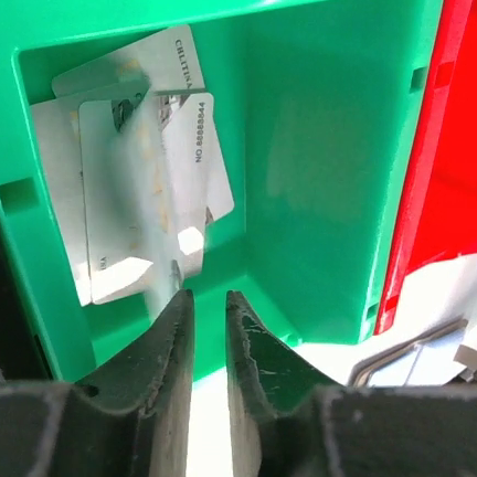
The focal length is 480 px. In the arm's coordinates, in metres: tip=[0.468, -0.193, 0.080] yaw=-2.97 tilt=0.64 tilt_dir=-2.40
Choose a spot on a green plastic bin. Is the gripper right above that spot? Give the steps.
Green plastic bin: pixel (313, 44)
Where the gripper would land: (131, 223)
Offset right in the image ≈ 0.055 m
Offset up in the image ≈ 0.068 m
Image right, in the arm's axes = (cos(yaw), sin(yaw)) = (cos(-2.97), sin(-2.97)) = (-0.985, -0.171)
Image up, in the arm's axes = (-sin(yaw), cos(yaw)) = (0.171, -0.985)
Move = offset right × image right + offset up × image up = 0.055 × (-0.985, -0.171) + 0.068 × (0.171, -0.985) = (-0.043, -0.076) m
Goal = tip + move = (0.468, -0.193) + (-0.043, -0.076) = (0.425, -0.269) m
Distance to move = √((-0.043)² + (-0.076)²) = 0.087 m
Lined up (within 0.02 m)? 0.087 ≥ 0.02, so no
